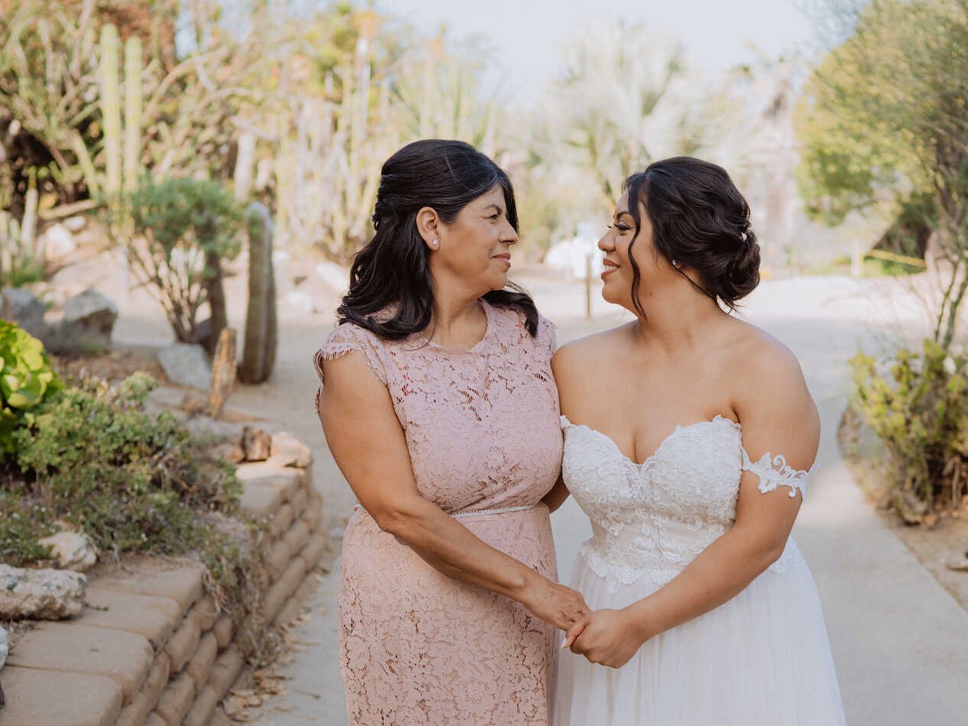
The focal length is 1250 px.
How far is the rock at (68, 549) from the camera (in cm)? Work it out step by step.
Edges: (41, 546), (97, 554)
True size ≈ 20.3 cm
Size in the image = √((97 − 41)² + (554 − 546)²) = 57 px
Depth = focal length × true size ÷ size in the image = 1250 × 20.3 ÷ 57 = 445.2 cm
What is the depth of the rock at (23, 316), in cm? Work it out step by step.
Edges: (2, 289), (42, 340)
True size ≈ 41.6 cm
Size in the image = √((42 − 2)² + (340 − 289)²) = 65 px
Depth = focal length × true size ÷ size in the image = 1250 × 41.6 ÷ 65 = 800.0 cm
